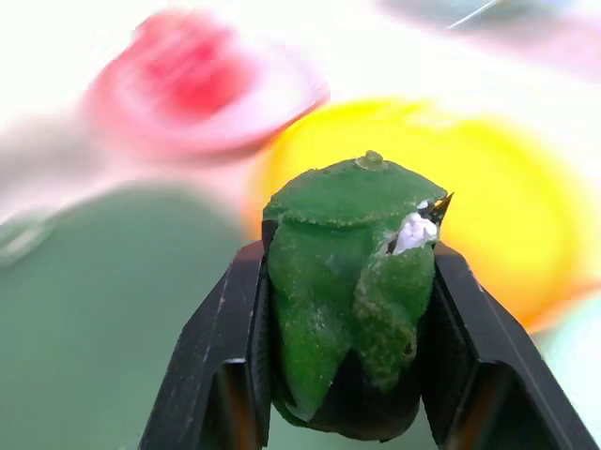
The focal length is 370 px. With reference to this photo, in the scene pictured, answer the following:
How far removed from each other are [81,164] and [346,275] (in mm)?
266

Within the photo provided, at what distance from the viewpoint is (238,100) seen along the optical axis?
0.30 m

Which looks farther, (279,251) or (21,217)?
(21,217)

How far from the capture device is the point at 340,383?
6.3 centimetres

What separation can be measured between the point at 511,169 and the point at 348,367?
0.23 m

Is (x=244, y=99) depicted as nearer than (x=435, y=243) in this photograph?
No

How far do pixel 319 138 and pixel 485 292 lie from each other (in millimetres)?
215

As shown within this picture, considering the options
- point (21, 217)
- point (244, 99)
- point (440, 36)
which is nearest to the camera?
point (21, 217)

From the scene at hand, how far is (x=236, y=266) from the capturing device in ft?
0.23

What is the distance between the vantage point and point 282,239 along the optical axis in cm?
6.9

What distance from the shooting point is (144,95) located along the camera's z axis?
1.001 feet

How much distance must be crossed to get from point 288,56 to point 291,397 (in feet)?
1.05

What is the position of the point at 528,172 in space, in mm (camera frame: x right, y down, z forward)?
(152, -34, 239)

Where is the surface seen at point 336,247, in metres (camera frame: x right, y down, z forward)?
(0.007, 0.004, 0.065)

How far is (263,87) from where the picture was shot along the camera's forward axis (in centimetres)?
30.9

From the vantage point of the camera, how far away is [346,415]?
0.214 ft

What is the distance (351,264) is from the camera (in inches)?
2.48

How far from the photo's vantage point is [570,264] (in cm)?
19.6

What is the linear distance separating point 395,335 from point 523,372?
0.02 metres

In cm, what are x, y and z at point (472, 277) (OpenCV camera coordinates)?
(3.2, 1.0, 6.6)

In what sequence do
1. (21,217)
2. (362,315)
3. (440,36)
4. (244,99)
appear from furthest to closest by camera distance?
(440,36)
(244,99)
(21,217)
(362,315)

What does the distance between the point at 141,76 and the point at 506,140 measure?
0.29 metres

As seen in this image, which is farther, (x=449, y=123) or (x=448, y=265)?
(x=449, y=123)
